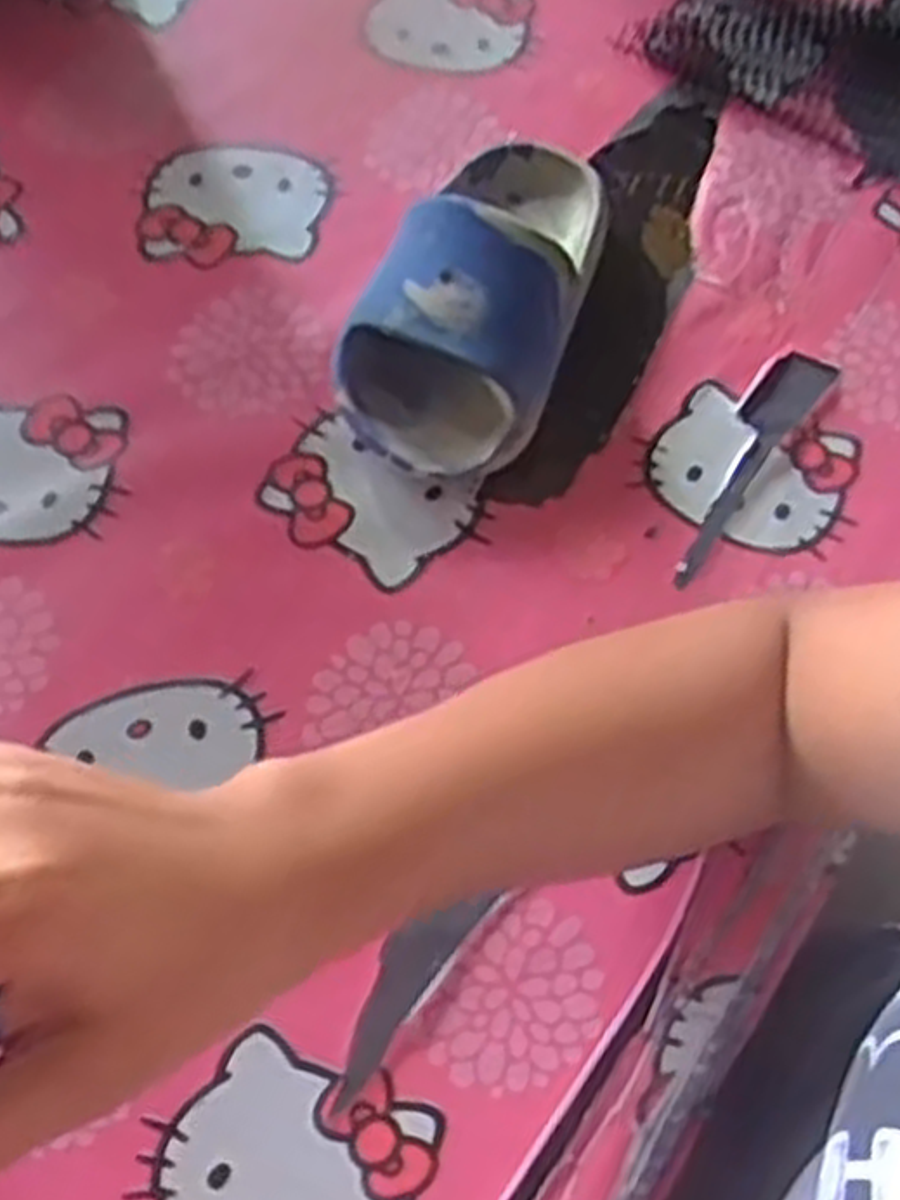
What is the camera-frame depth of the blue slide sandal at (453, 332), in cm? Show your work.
Edges: (537, 145), (407, 471)
True size across the line of sight ≈ 14.2 cm
Size in pixels = √((537 - 407)² + (471 - 145)²) = 351 px
Focal length ≈ 1320 px
Distance = focal length × true size / size in pixels = 1320 × 14.2 / 351 = 53.4 cm
